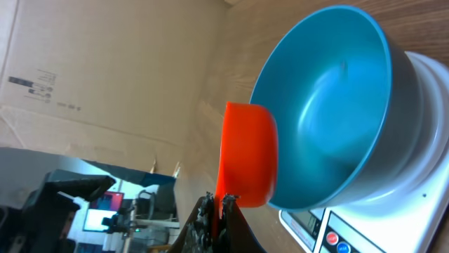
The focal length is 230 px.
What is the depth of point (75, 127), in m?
0.897
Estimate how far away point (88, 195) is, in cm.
29.4
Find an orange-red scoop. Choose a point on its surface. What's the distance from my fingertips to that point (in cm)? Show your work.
Where the fingertips would meet: pixel (222, 209), depth ≈ 9.5 cm
Orange-red scoop: pixel (250, 154), depth ≈ 11.0 cm
Ahead = object depth - fingertip depth = 11.0 - 9.5 = 1.5 cm
Right of the fingertips ≈ 1.3 cm
Down from the fingertips ≈ -2.1 cm
Distance = √(ahead² + right² + down²) = √(1.5² + 1.3² + (-2.1)²) = 2.9 cm
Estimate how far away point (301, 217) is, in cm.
26.8
